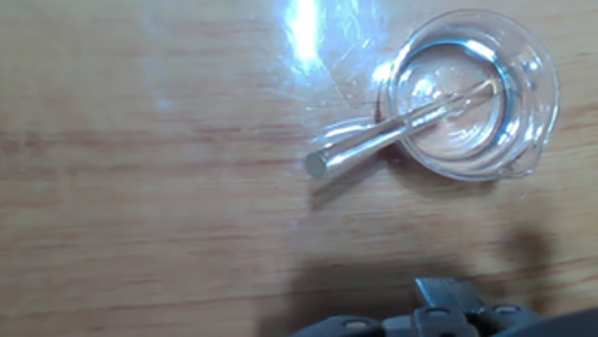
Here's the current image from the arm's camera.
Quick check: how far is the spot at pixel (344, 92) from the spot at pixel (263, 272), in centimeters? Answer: 11.8 cm
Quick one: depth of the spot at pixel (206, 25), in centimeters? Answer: 46.5 cm
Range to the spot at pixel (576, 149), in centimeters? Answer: 46.4 cm
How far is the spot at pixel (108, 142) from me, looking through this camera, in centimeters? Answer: 47.1 cm
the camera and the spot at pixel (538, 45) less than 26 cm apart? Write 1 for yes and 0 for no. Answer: 0
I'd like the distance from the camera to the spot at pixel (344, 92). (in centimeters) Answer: 46.6 cm
